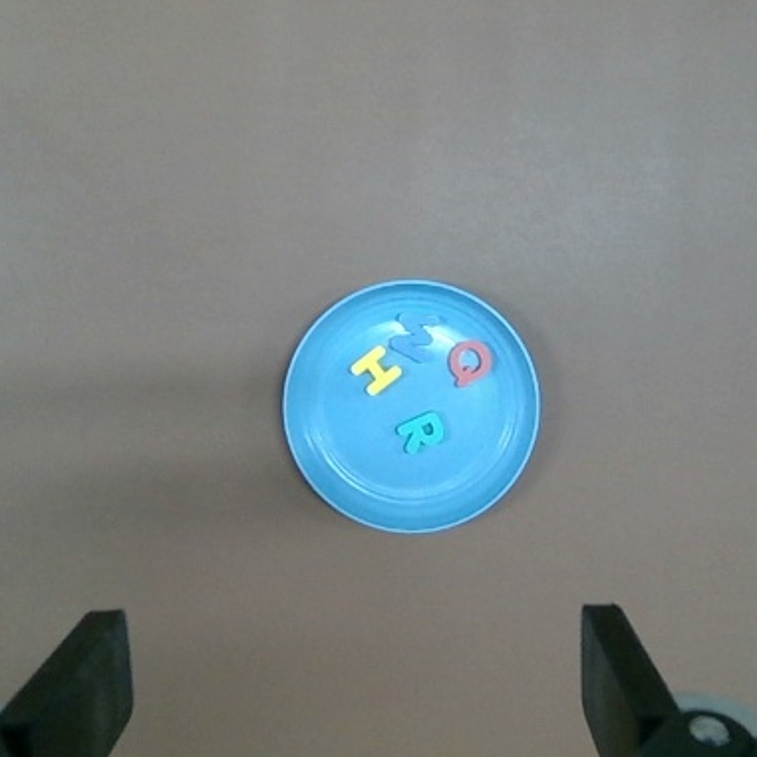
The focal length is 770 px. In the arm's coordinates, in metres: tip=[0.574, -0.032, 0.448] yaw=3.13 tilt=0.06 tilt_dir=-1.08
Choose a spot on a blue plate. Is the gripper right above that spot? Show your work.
Blue plate: pixel (410, 388)
Spot straight below the gripper: (404, 374)
Gap right in the picture ≈ 0.005 m
Gap up in the picture ≈ -0.012 m
Picture right, in the arm's axes = (cos(yaw), sin(yaw)) = (cos(3.13), sin(3.13)) = (-1.000, 0.012)
Picture up, in the arm's axes = (-sin(yaw), cos(yaw)) = (-0.012, -1.000)
Move = gap right × picture right + gap up × picture up = 0.005 × (-1.000, 0.012) + (-0.012) × (-0.012, -1.000) = (-0.005, 0.012) m
Target = tip + move = (0.574, -0.032) + (-0.005, 0.012) = (0.569, -0.020) m
Distance to move = √((-0.005)² + 0.012²) = 0.013 m
Lined up (within 0.02 m)? 0.013 < 0.02, so yes
